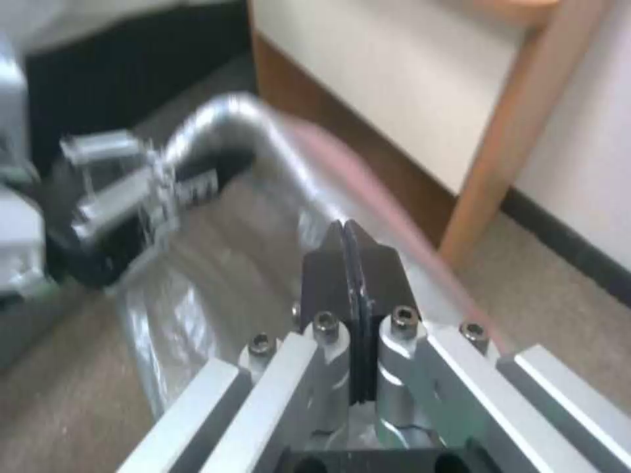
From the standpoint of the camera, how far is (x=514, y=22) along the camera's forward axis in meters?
0.23

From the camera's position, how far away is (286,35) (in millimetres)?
457

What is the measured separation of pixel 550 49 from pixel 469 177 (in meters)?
0.10

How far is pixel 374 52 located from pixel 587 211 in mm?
508

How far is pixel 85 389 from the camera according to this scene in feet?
1.87

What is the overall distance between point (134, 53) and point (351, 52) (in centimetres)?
35.4

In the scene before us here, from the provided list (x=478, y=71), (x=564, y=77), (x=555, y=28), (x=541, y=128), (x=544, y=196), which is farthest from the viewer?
(x=544, y=196)

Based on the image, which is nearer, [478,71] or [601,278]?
[478,71]

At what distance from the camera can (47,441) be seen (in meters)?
0.54

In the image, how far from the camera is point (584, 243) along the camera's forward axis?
0.60m

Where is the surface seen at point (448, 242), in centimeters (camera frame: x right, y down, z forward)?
(16.5, 0.4, 39.6)

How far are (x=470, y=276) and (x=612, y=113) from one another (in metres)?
0.29

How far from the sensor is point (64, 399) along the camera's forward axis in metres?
0.56

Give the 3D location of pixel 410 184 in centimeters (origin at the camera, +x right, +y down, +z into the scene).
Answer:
(18.8, -7.9, 63.4)

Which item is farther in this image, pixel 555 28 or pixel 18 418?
pixel 18 418

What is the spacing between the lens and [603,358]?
55.1 cm

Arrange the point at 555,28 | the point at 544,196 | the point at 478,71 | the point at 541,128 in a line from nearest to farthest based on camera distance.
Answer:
the point at 555,28
the point at 478,71
the point at 541,128
the point at 544,196

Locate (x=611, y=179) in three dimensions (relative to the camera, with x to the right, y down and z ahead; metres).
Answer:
(0.500, -0.074, 0.533)

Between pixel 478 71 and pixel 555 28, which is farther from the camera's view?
pixel 478 71

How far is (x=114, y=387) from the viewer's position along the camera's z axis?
569 mm

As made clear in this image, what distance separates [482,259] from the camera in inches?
25.12

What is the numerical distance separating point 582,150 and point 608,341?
0.26 meters

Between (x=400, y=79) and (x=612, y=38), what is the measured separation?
1.195ft
